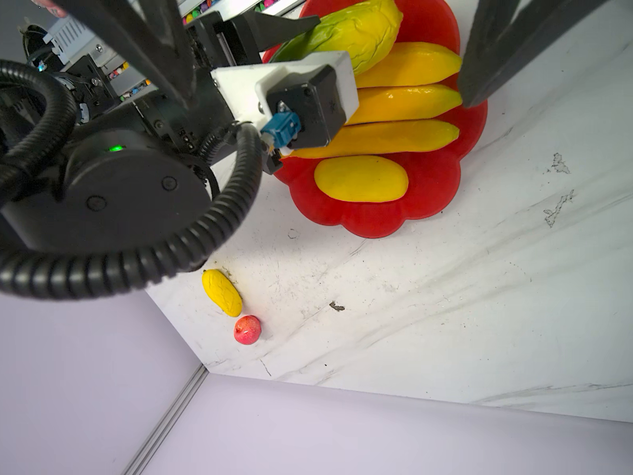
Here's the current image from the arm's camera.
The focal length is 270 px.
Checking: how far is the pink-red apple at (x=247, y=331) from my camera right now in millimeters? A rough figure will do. 611 mm.
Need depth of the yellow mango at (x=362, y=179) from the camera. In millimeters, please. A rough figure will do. 320 mm.
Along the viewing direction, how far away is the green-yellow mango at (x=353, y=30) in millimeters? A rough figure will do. 208 mm.
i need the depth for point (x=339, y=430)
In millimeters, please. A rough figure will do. 640 mm.
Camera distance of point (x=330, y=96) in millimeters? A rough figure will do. 136 mm.
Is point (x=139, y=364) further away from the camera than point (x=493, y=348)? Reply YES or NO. YES.
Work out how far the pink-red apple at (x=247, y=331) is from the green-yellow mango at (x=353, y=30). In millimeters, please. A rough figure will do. 565 mm.
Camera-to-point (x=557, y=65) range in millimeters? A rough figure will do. 252 mm.
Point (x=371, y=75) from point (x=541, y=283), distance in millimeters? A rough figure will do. 353 mm.
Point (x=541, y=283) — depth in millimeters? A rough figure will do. 366 mm.
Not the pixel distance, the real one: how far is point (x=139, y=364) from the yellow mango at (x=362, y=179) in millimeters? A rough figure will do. 873 mm.
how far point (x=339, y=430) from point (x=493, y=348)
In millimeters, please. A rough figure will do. 406 mm.
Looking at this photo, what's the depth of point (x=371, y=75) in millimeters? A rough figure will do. 270 mm.
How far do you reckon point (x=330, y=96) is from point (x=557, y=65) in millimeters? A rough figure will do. 271 mm.
